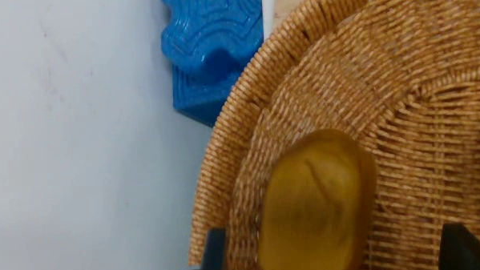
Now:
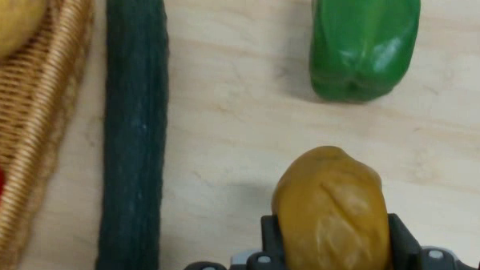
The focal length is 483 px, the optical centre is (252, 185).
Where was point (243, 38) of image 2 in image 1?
out of view
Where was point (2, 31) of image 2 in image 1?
out of view
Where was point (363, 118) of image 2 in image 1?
out of view
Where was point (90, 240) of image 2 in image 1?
out of view
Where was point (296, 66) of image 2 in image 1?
out of view
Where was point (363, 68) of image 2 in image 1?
out of view
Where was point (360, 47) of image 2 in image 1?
out of view
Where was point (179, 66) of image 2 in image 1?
out of view
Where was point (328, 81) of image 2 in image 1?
out of view
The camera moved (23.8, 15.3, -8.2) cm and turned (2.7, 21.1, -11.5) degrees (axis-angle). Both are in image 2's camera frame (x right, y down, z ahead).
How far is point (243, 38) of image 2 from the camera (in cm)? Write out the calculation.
In image 1: out of view, so can't triangulate
Depth by eye: about 34.2 cm
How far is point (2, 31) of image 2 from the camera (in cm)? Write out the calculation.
In image 1: out of view, so can't triangulate
Depth by eye: about 29.7 cm
